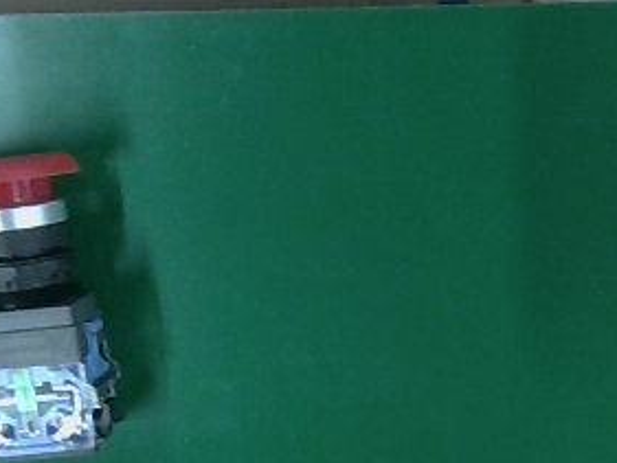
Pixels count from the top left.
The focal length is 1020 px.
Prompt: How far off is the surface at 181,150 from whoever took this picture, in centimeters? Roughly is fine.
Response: roughly 29 cm

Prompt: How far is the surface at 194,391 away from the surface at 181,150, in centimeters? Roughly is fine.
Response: roughly 7 cm

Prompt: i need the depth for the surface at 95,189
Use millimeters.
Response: roughly 291 mm

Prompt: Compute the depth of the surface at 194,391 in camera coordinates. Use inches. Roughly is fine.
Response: roughly 11 in

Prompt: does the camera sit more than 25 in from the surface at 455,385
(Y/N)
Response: N

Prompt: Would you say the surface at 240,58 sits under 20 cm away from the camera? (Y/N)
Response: N

